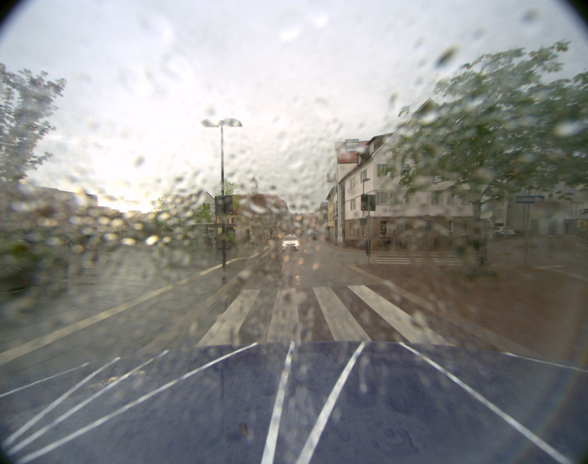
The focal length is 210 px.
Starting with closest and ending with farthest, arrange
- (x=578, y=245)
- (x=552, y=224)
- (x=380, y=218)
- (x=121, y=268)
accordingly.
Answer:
(x=121, y=268)
(x=380, y=218)
(x=578, y=245)
(x=552, y=224)

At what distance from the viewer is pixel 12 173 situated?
6.01 m

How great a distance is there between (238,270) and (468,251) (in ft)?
29.2

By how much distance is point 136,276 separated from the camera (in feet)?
26.9

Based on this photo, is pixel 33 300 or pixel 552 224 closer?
pixel 33 300

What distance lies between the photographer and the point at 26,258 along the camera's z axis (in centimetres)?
575

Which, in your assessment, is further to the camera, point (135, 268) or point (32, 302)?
point (135, 268)

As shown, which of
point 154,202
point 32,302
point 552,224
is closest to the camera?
point 32,302

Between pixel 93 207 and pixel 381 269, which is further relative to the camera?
pixel 93 207

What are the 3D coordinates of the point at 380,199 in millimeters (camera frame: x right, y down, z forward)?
(7992, -2991, 19410)

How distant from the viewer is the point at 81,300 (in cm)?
522

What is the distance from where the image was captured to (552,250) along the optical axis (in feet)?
114

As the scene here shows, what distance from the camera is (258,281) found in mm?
7837

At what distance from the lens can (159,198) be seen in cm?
3108

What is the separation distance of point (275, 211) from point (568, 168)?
40648mm

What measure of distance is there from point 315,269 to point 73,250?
84.3 feet

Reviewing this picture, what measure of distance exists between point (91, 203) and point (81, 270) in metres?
48.0

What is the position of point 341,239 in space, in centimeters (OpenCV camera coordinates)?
(717, 119, 3145)

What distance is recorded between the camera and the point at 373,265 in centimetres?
1102

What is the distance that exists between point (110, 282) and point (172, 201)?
8038cm

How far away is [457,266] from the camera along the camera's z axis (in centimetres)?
1016

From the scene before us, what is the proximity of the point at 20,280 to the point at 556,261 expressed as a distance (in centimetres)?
5794

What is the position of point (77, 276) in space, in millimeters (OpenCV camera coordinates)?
(-8578, 1750, 8302)
